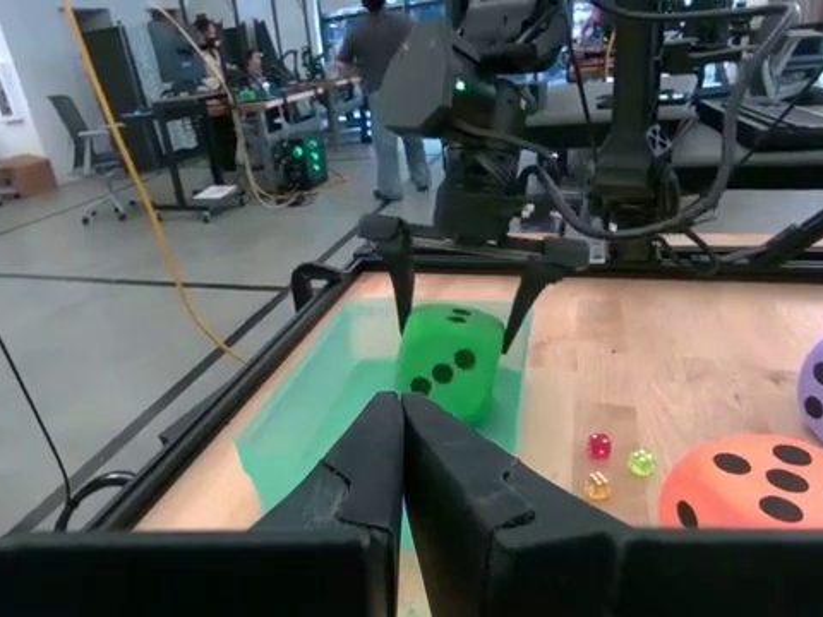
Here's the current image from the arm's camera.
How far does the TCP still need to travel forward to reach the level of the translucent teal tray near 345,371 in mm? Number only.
395

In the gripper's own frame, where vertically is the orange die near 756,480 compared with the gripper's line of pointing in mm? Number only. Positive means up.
-117

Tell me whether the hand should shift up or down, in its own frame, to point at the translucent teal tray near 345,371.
down

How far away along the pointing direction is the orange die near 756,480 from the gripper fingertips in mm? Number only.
135

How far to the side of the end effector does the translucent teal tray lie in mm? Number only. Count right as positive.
-14

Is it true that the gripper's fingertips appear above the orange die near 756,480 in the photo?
Yep

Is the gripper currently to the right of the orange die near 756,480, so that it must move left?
Nope

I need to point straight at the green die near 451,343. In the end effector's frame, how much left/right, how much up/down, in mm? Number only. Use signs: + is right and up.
(71, -116)

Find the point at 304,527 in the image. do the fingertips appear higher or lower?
Higher

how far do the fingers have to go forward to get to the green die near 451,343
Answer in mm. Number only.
310

